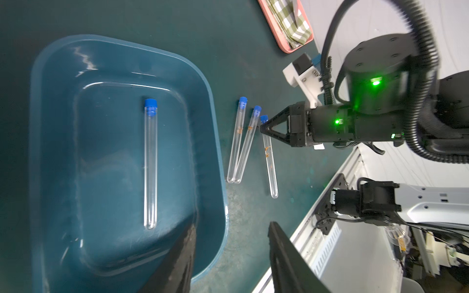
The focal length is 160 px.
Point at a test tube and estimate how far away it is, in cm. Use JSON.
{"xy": [243, 101], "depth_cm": 32.7}
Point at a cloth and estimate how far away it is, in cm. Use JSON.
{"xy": [297, 34], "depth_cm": 49.8}
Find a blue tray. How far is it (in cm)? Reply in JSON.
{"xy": [95, 75], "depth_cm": 19.6}
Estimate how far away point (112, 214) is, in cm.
18.9
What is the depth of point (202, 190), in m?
0.24
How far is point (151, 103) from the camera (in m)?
0.22
